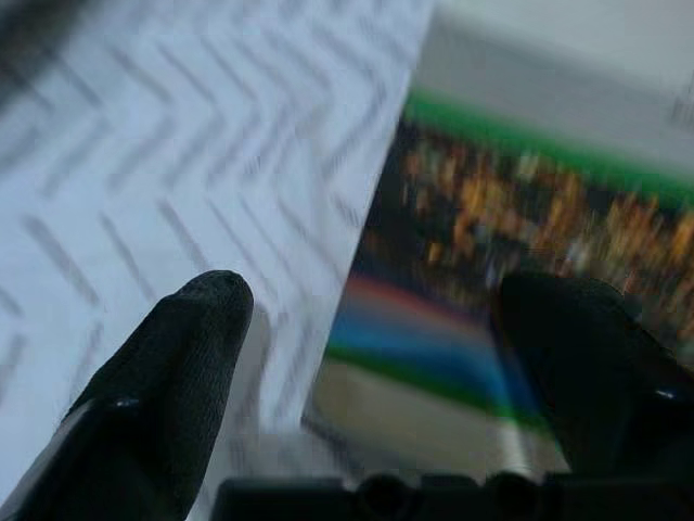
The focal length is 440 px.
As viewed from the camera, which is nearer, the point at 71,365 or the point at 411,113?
the point at 71,365

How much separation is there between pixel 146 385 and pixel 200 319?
15 mm

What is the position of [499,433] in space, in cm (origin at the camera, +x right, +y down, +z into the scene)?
(3.5, 4.1, 10.0)

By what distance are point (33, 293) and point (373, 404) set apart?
98mm

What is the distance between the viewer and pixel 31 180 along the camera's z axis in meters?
0.13

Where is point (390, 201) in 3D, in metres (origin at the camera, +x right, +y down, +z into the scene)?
(0.013, -0.016, 0.129)

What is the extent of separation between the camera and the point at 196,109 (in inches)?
5.65

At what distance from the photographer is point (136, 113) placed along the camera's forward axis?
143 mm

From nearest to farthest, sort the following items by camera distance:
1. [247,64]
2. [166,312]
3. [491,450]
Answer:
[166,312]
[491,450]
[247,64]

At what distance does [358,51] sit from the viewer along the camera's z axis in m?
0.15

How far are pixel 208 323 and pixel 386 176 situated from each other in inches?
3.01

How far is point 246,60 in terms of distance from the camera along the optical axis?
150mm

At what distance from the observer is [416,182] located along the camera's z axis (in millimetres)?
131

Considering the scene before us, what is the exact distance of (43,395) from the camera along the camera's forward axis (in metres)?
0.11

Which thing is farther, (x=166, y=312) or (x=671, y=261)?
(x=671, y=261)

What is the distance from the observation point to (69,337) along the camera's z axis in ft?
0.38

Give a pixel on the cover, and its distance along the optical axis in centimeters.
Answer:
[466,218], 12.5 centimeters

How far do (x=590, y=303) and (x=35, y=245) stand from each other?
143 mm
